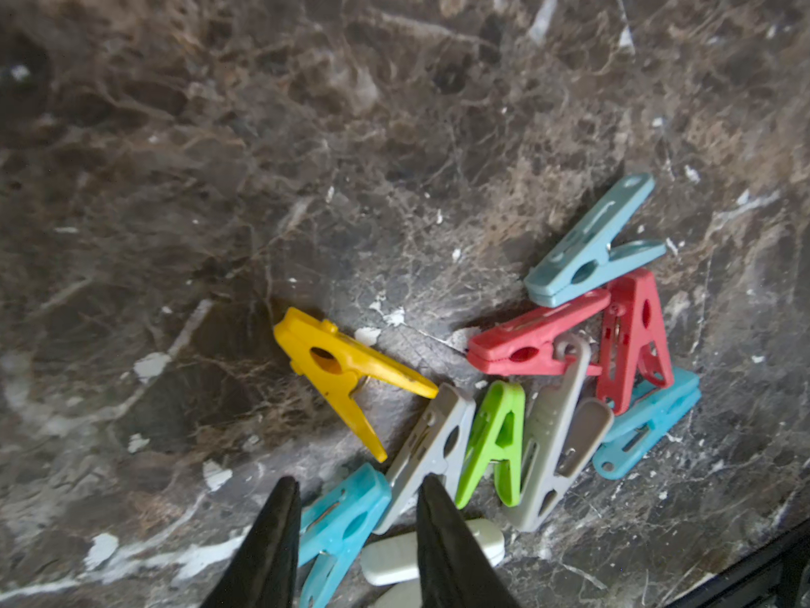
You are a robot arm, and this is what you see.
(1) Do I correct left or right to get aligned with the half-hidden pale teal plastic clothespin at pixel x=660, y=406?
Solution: Right.
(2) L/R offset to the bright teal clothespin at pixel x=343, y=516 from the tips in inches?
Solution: 0.2 inches to the left.
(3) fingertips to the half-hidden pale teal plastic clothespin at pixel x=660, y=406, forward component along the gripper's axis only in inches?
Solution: Approx. 1.9 inches.
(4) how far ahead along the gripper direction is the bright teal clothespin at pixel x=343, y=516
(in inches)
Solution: Approx. 0.3 inches.
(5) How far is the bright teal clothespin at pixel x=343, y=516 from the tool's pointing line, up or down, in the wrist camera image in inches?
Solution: 0.9 inches down.
